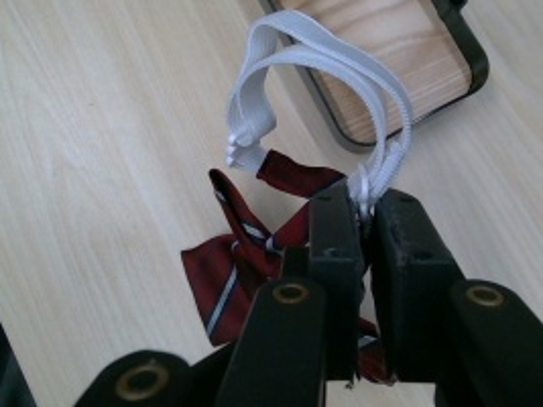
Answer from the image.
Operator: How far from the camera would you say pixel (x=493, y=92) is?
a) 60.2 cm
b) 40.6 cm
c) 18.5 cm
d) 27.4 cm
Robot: d
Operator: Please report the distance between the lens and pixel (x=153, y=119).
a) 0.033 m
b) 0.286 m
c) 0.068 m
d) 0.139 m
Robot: b
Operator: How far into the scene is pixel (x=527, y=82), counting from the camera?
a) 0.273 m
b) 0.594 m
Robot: a
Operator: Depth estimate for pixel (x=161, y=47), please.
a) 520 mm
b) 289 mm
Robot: b
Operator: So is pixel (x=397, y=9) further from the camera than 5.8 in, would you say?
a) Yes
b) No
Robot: a
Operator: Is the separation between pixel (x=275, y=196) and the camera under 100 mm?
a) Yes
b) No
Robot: b
